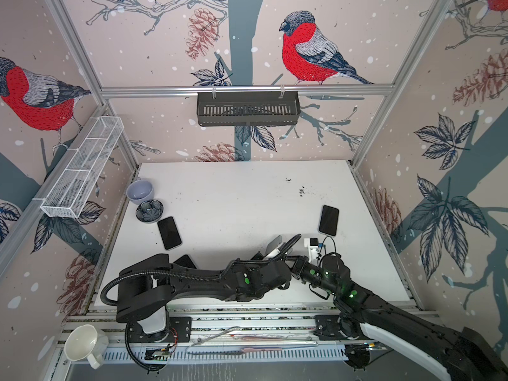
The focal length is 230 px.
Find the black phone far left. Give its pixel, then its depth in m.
(171, 238), 0.958 m
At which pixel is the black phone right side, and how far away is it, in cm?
(332, 213), 105.2 cm
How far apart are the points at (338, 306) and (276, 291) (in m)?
0.242
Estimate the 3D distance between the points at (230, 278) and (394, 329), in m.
0.402
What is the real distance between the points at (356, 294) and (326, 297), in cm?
11.3
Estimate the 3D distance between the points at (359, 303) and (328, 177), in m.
0.709
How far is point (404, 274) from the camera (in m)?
0.913
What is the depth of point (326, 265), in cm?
64.5
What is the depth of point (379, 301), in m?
0.590
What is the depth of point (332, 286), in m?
0.672
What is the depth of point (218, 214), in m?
1.036
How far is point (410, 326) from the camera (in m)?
0.511
